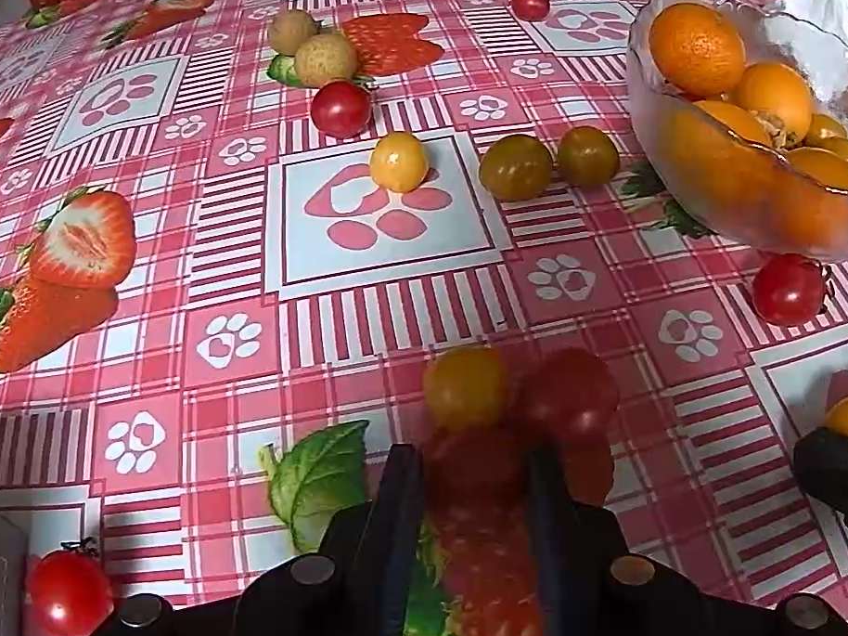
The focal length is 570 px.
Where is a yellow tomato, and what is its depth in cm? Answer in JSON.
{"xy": [465, 390], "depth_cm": 12.5}
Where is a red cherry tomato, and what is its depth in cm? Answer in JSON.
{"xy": [476, 464], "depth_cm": 12.3}
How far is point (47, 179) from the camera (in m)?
0.20
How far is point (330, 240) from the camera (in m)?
0.17
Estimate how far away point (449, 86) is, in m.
0.23
